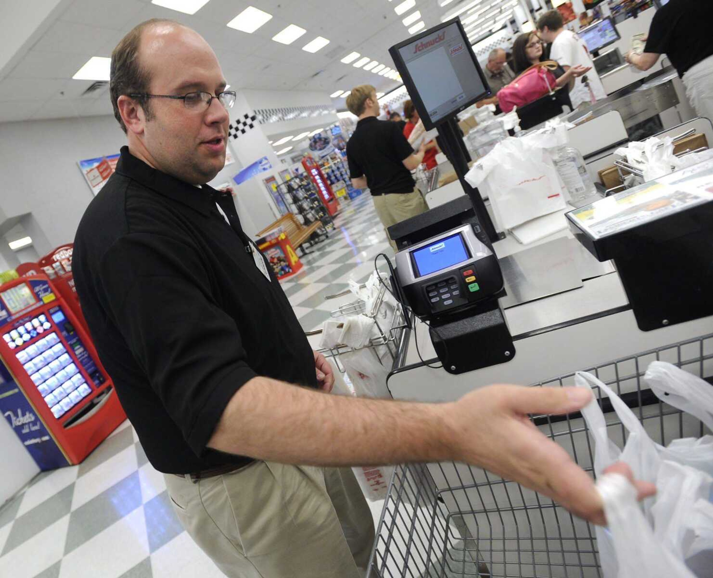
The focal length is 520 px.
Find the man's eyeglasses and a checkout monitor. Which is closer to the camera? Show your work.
Man's eyeglasses: at (195, 99), depth ~ 91.7 cm
Checkout monitor: at (441, 73), depth ~ 146.2 cm
Comparison: 91.7 < 146.2
Closer to the camera: man's eyeglasses
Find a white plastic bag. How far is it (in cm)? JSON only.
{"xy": [518, 181], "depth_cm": 143.7}
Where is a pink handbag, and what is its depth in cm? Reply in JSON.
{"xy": [528, 86], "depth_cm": 239.1}
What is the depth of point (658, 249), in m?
0.876
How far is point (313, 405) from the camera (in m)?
0.694
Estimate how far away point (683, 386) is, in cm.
76.7
